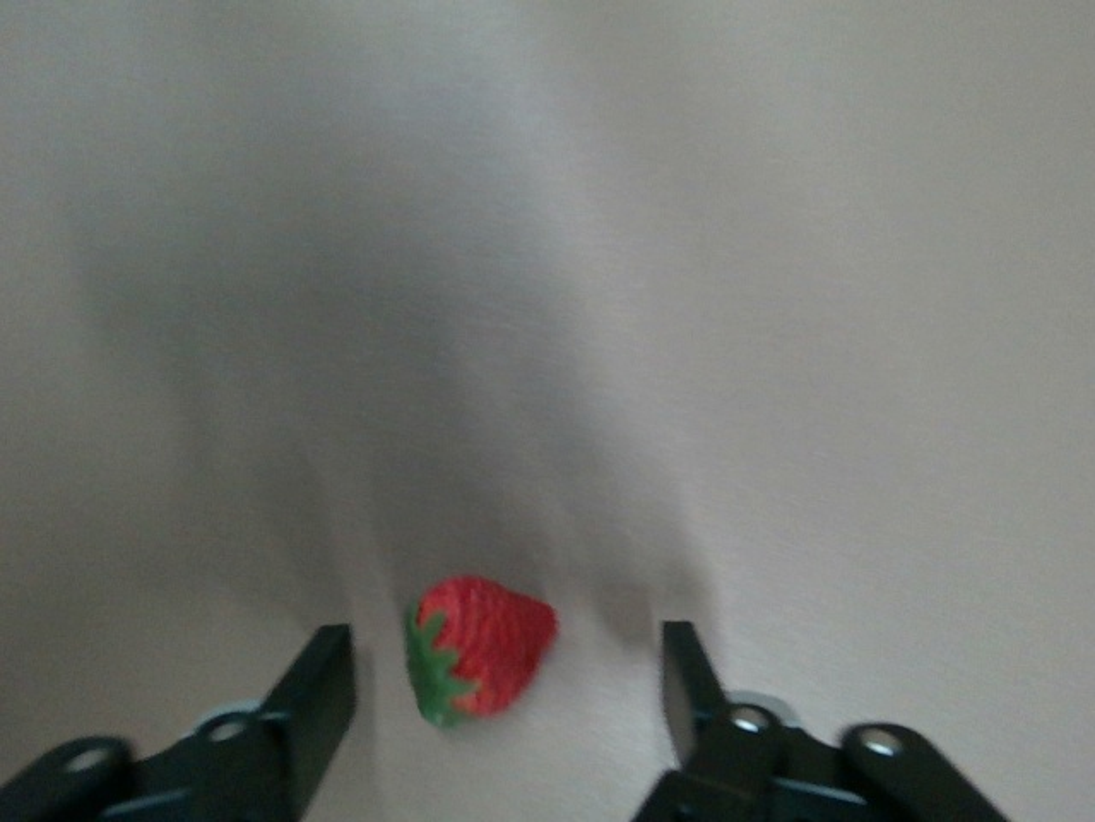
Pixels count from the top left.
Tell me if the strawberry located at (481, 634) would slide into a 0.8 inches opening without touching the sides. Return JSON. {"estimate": false}
